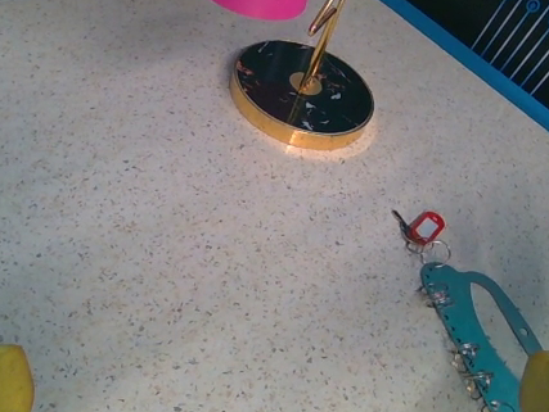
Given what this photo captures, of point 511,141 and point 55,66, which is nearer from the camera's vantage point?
point 55,66

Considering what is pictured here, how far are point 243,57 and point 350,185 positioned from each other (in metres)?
0.180

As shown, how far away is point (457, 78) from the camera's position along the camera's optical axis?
665mm

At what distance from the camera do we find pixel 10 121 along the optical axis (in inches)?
16.26

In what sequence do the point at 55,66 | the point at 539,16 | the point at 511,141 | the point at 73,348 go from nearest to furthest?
the point at 73,348 < the point at 55,66 < the point at 511,141 < the point at 539,16

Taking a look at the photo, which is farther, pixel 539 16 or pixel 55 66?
pixel 539 16

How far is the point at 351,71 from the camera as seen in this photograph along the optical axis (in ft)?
1.860

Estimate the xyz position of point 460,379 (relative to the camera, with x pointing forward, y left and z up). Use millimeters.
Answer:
(381, -141, -131)

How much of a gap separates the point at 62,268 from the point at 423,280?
0.287m

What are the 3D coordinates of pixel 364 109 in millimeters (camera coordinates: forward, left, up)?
(529, -95, 102)

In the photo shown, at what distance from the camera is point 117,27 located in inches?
20.94

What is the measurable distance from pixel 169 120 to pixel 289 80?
139 mm

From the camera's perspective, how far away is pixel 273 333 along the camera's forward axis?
36.2cm

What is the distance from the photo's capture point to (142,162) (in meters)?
0.425

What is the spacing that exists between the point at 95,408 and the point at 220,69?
36.1cm

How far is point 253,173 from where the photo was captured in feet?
1.486

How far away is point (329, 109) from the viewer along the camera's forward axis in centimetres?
51.2

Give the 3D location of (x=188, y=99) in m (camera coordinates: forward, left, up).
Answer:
(0.492, 0.085, 0.106)

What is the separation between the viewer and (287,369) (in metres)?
0.348

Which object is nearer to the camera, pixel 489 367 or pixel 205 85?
pixel 489 367

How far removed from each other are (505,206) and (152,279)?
373 mm

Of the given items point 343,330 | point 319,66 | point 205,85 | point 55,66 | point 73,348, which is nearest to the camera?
point 73,348

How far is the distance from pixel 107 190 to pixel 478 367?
1.056 feet
